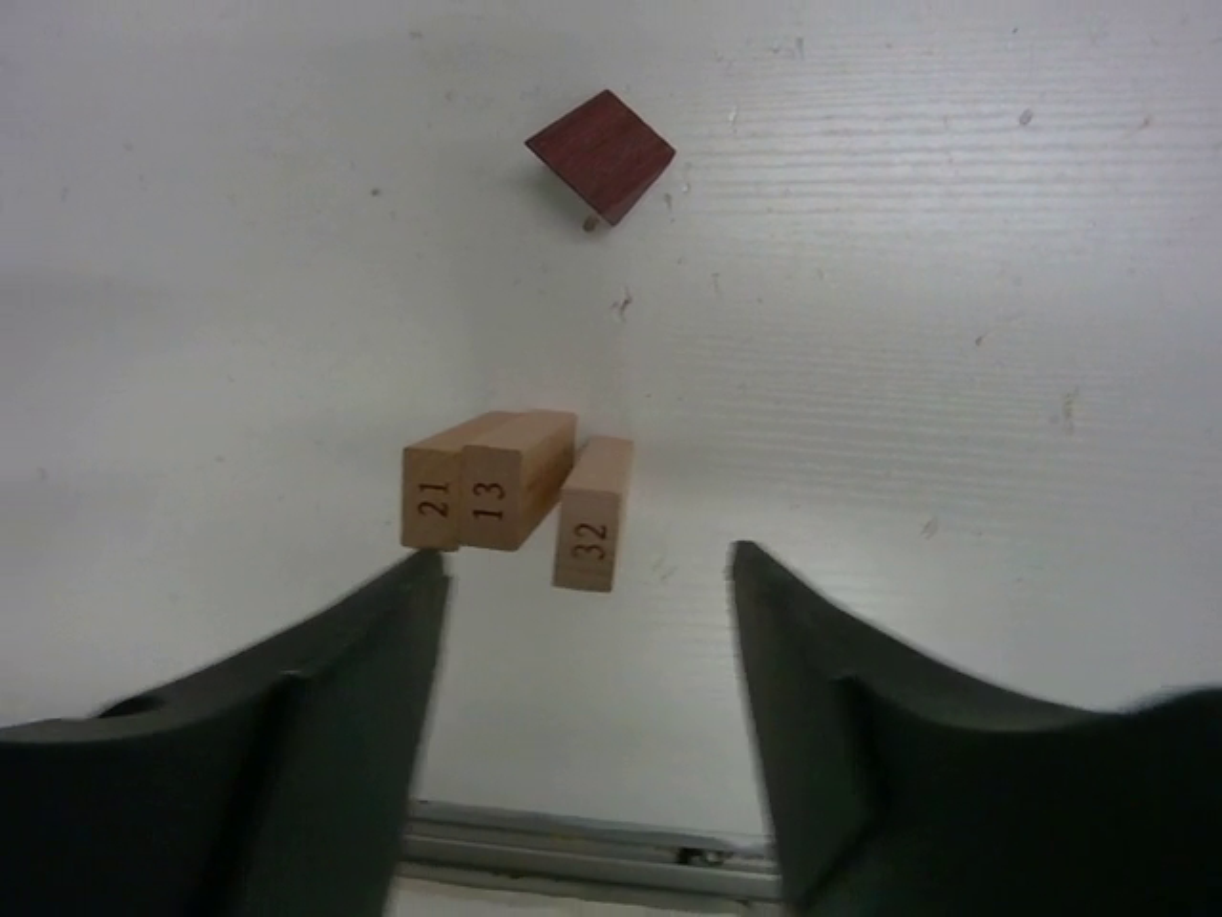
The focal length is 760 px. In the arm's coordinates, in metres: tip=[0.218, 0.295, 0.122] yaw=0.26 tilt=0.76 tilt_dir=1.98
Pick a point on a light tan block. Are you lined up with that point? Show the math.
Light tan block: at (596, 488)
Where the gripper would land if it went straight down: (609, 530)
Error right in the image ≈ -0.003 m
Error up in the image ≈ 0.010 m
Image right, in the arm's axes = (cos(yaw), sin(yaw)) = (cos(0.26), sin(0.26)) = (0.966, 0.257)
Image up, in the arm's axes = (-sin(yaw), cos(yaw)) = (-0.257, 0.966)
Move = error right · image right + error up · image up = -0.003 · (0.966, 0.257) + 0.010 · (-0.257, 0.966) = (-0.005, 0.009) m
New position = tip + move = (0.218, 0.295) + (-0.005, 0.009) = (0.213, 0.304) m
Length of the move = √((-0.005)² + 0.009²) = 0.010 m
Lined up (within 0.02 m)? 0.010 < 0.02, so yes
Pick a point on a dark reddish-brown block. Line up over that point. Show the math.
Dark reddish-brown block: at (600, 148)
Where the gripper would land if it went straight down: (609, 530)
Error right in the image ≈ -0.008 m
Error up in the image ≈ 0.101 m
Image right, in the arm's axes = (cos(yaw), sin(yaw)) = (cos(0.26), sin(0.26)) = (0.966, 0.257)
Image up, in the arm's axes = (-sin(yaw), cos(yaw)) = (-0.257, 0.966)
Move = error right · image right + error up · image up = -0.008 · (0.966, 0.257) + 0.101 · (-0.257, 0.966) = (-0.034, 0.096) m
New position = tip + move = (0.218, 0.295) + (-0.034, 0.096) = (0.184, 0.391) m
Length of the move = √((-0.034)² + 0.096²) = 0.102 m
Lined up already (within 0.02 m)? 0.102 ≥ 0.02, so no
